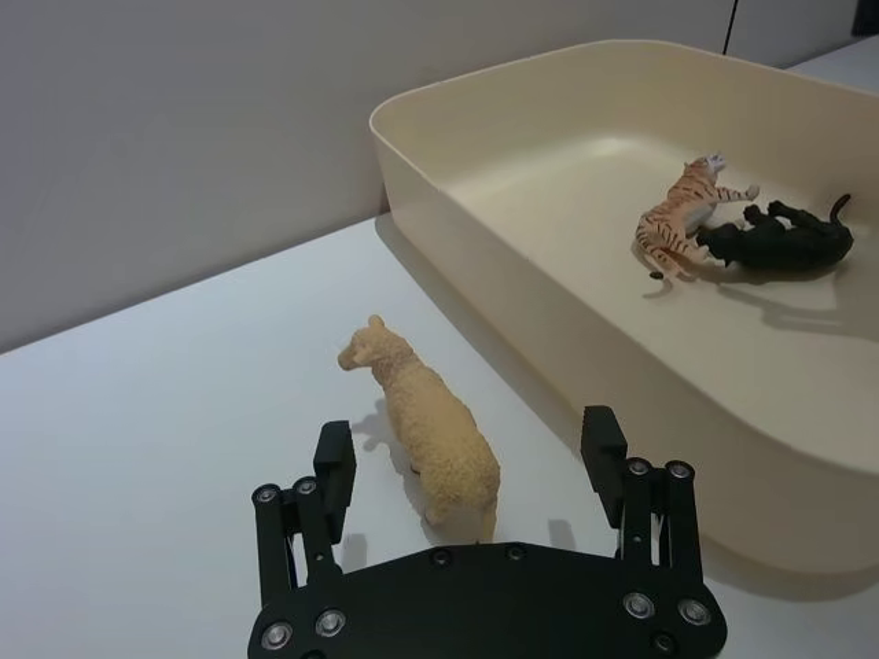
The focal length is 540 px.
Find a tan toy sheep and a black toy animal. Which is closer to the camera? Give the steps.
Tan toy sheep: at (453, 459), depth ≈ 17.8 cm
Black toy animal: at (813, 243), depth ≈ 29.1 cm
Depths: 17.8 < 29.1
Answer: tan toy sheep
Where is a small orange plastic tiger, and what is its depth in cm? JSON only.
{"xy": [664, 232], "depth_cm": 31.5}
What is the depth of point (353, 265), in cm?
35.8
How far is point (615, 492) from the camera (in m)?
0.153
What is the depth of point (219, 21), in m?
0.280
